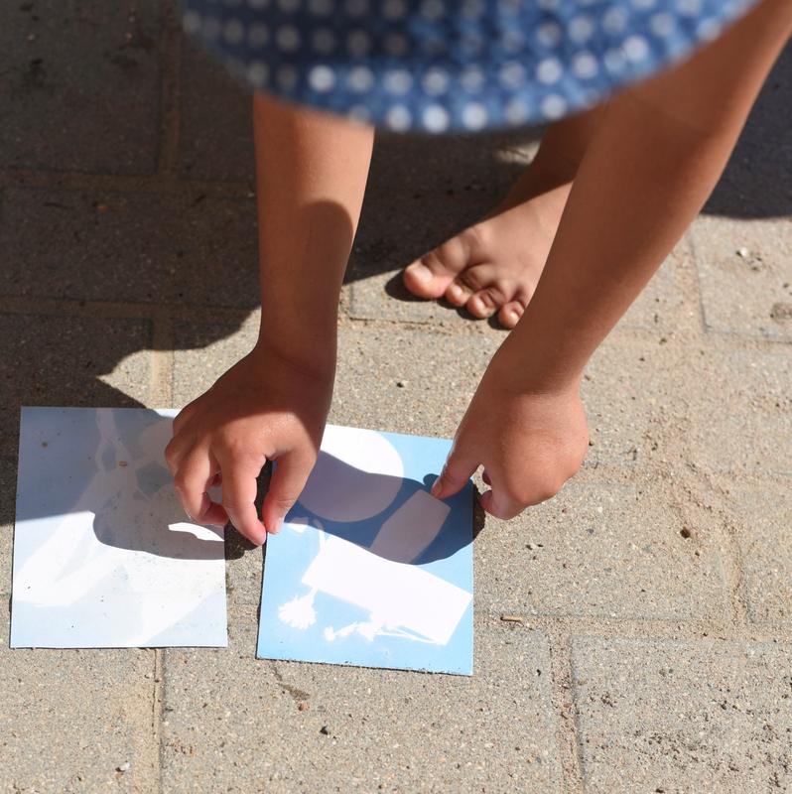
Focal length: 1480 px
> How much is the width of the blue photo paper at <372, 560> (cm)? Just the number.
10.2
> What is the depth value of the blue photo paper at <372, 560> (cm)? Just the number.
73.4
